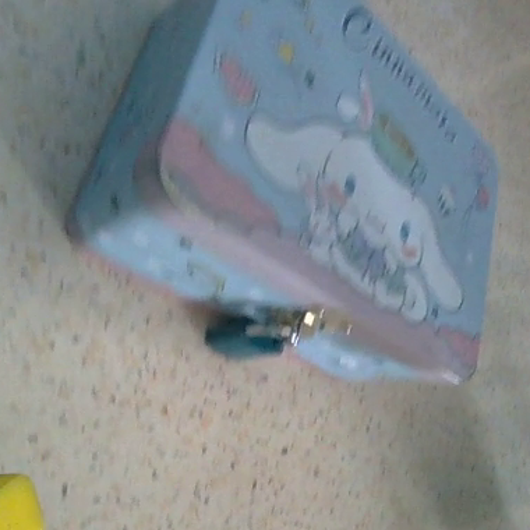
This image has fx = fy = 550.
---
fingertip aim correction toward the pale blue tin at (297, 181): left: 0 centimetres, then up: 3 centimetres
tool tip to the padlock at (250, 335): 13 centimetres
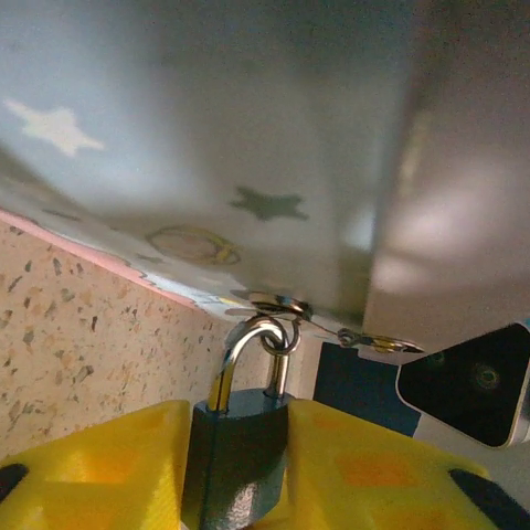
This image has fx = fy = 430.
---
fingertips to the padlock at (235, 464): 1 centimetre
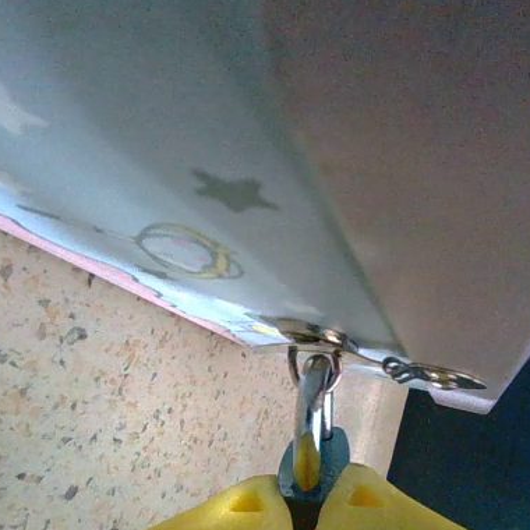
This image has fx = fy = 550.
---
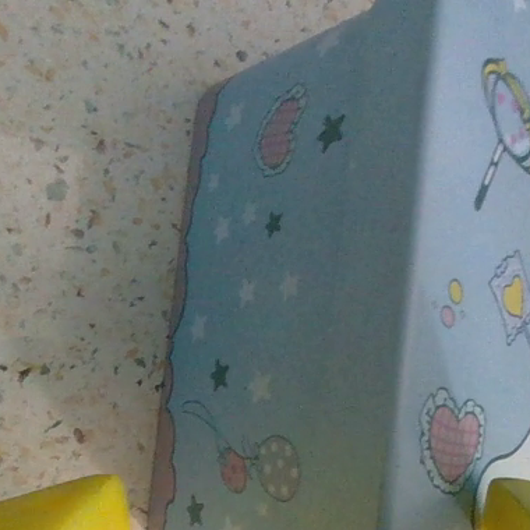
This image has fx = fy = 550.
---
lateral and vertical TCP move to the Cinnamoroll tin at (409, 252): right: 1 centimetre, then up: 4 centimetres
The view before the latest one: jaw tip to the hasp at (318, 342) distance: 3 centimetres
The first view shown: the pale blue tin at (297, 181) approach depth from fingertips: 12 centimetres
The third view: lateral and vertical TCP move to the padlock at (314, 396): right: 0 centimetres, then up: 2 centimetres
